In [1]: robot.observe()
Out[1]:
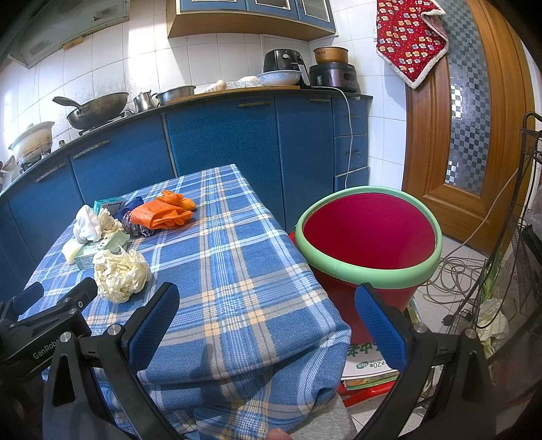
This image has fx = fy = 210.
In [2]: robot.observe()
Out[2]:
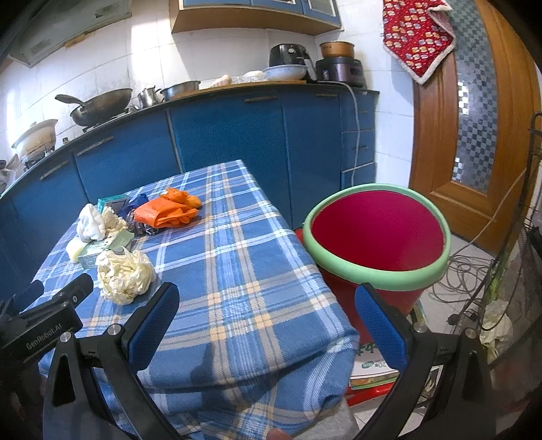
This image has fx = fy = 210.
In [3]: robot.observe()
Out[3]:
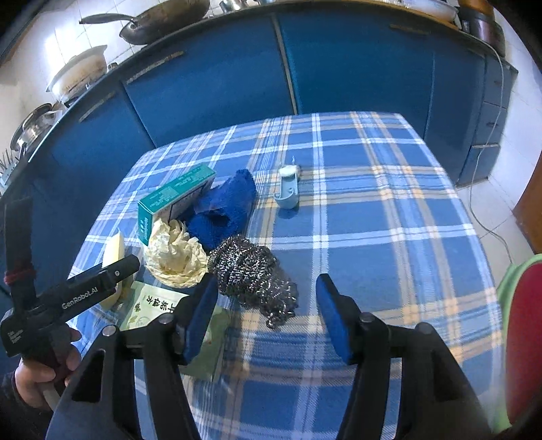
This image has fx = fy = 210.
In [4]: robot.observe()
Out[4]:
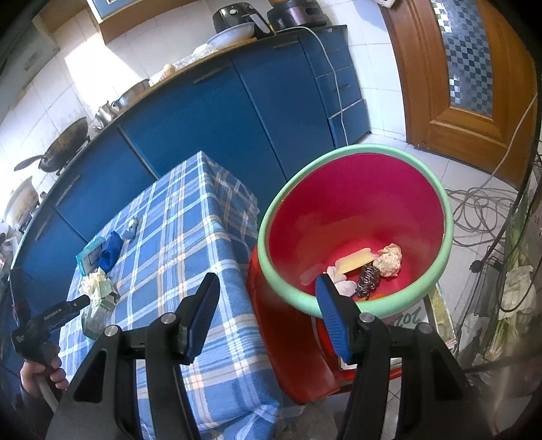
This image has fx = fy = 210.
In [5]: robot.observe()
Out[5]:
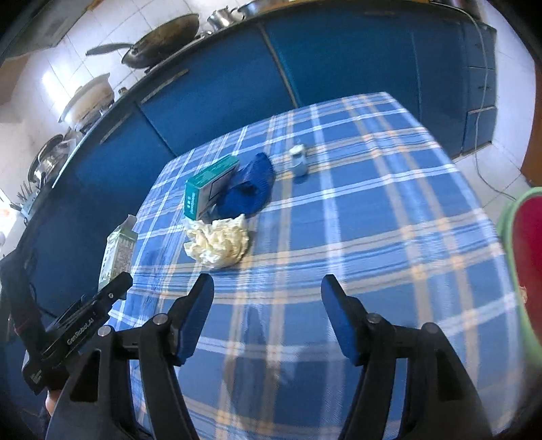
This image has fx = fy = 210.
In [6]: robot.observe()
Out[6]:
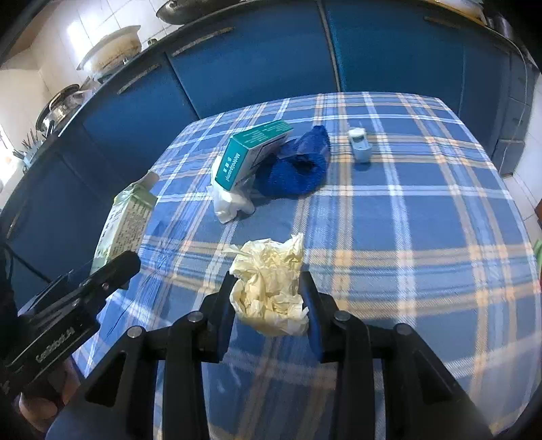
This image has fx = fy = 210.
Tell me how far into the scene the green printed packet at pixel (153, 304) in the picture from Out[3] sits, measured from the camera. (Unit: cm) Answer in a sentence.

The green printed packet at pixel (153, 304) in the picture from Out[3] sits 13.8 cm from the camera.

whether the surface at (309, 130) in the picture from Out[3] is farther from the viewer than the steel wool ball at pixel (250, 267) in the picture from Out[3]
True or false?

true

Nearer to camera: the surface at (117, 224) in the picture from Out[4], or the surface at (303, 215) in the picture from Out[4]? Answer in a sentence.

Of the surface at (117, 224) in the picture from Out[4] and the surface at (303, 215) in the picture from Out[4], the shallower in depth is the surface at (303, 215) in the picture from Out[4].

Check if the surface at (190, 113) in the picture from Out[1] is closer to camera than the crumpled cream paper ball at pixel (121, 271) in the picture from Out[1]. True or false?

false

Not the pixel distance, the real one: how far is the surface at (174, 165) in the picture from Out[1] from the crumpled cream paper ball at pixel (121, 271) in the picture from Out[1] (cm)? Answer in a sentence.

The actual distance between the surface at (174, 165) in the picture from Out[1] and the crumpled cream paper ball at pixel (121, 271) in the picture from Out[1] is close to 61.4 cm.

